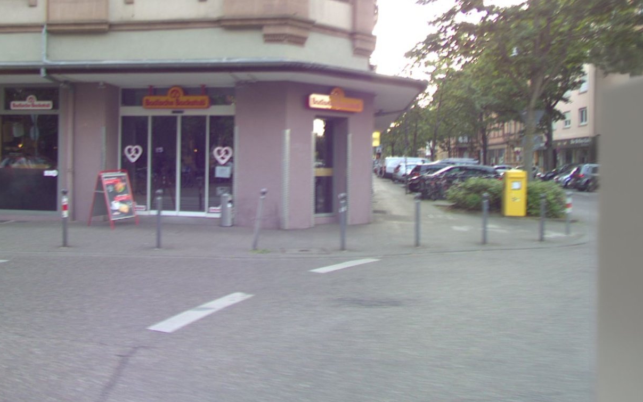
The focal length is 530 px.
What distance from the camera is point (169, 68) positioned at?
9.65 m

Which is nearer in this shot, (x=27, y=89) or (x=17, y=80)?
(x=17, y=80)

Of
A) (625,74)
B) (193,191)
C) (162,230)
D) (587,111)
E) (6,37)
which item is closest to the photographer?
(162,230)

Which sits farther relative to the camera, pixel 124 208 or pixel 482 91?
pixel 482 91

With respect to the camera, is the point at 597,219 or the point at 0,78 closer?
the point at 0,78

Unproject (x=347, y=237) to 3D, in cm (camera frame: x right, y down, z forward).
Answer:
(47, 66, 1020)

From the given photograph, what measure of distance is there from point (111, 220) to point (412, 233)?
6.33 meters

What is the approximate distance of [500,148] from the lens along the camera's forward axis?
77.6 meters

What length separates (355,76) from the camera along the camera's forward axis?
10.5 metres

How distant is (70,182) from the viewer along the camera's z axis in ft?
35.9

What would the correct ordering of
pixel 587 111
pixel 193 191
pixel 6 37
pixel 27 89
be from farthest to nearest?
pixel 587 111 > pixel 193 191 > pixel 27 89 > pixel 6 37

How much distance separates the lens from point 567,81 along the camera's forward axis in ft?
137

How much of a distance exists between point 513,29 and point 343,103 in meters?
5.93

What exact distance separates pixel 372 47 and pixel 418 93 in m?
1.59

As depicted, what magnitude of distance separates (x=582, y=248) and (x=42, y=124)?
24.3 metres

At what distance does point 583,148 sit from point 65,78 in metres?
49.1

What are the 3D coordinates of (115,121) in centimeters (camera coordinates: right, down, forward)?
(-461, -171, 1143)

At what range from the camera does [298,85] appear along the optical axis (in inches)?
425

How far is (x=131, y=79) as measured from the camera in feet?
34.2

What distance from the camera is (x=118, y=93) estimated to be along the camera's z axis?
11471 millimetres

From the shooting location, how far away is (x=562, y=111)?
5468 centimetres

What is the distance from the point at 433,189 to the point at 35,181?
58.5 ft

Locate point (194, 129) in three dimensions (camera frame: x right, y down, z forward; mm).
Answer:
(-5328, -2882, 21676)
